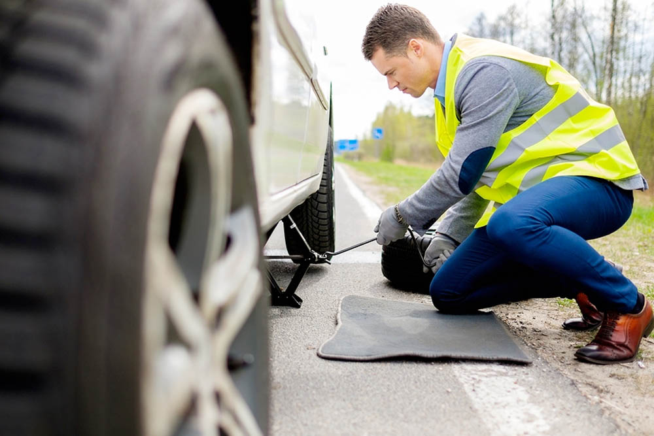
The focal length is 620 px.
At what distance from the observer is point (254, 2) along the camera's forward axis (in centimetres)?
118

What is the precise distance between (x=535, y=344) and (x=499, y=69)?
1121 mm

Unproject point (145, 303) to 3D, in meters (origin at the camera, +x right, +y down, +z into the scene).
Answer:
(-0.20, 0.09, 0.67)

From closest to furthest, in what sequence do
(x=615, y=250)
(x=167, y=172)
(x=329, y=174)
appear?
1. (x=167, y=172)
2. (x=329, y=174)
3. (x=615, y=250)

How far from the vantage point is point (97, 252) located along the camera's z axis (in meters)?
0.61

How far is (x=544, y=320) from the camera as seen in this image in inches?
113

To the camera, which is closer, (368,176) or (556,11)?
(556,11)

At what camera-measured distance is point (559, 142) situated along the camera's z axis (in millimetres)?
2486

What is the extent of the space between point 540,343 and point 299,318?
1047 mm

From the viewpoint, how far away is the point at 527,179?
256cm

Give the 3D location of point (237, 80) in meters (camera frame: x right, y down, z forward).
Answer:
(-0.15, -0.23, 1.02)

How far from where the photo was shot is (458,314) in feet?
9.26

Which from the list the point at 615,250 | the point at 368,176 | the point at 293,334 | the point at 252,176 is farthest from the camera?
the point at 368,176

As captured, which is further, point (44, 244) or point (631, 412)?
point (631, 412)

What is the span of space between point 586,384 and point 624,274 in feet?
7.15

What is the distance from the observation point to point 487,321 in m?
2.66

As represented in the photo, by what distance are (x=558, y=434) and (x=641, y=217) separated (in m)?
7.09

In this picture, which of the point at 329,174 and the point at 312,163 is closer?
the point at 312,163

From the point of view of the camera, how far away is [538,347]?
244 cm

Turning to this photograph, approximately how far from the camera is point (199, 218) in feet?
2.95

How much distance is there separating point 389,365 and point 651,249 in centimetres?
377

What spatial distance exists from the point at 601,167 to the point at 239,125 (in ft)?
6.21

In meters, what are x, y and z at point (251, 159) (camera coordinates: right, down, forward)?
(-0.14, -0.11, 1.11)
